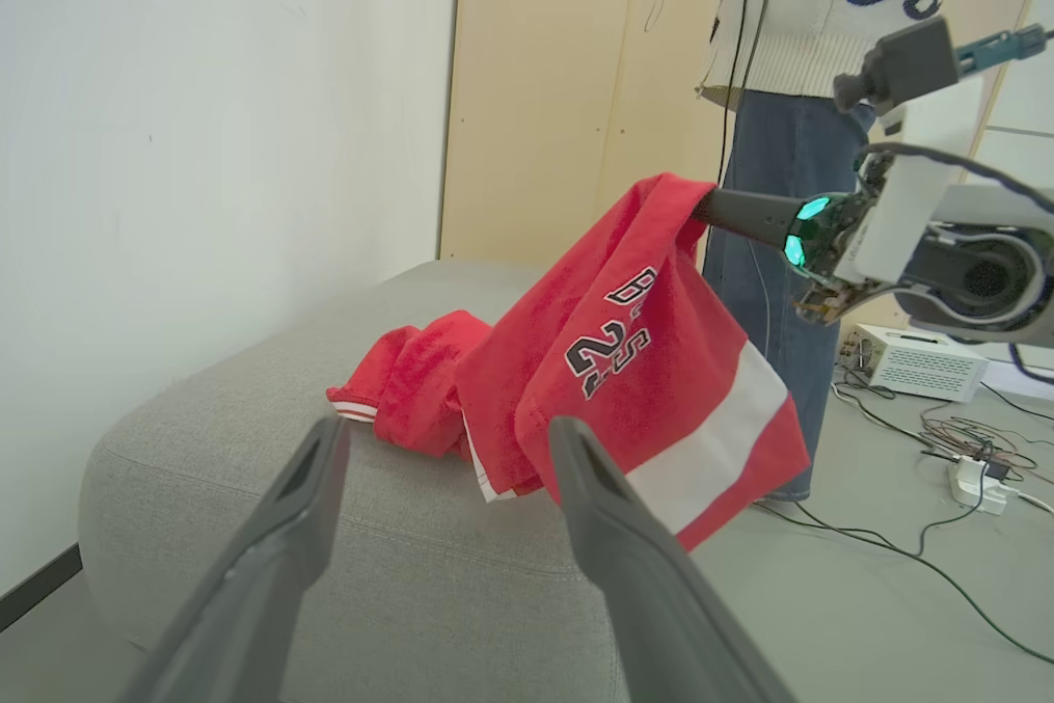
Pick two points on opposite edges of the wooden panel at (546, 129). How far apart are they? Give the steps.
True span ≈ 48.1 cm
Edge pixels: (450, 122), (605, 134)
Span in pixels = √((605 − 450)² + (134 − 122)²) = 155 px
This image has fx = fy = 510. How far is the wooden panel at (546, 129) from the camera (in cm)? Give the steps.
Depth = focal length × true span / span in pixels = 510 × 48.1 / 155 = 158.3 cm
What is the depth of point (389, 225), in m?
1.455
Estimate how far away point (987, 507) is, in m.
1.005
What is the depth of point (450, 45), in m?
1.539
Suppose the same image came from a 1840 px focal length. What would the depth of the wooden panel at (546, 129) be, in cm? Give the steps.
Depth = focal length × true span / span in pixels = 1840 × 48.1 / 155 = 571.0 cm
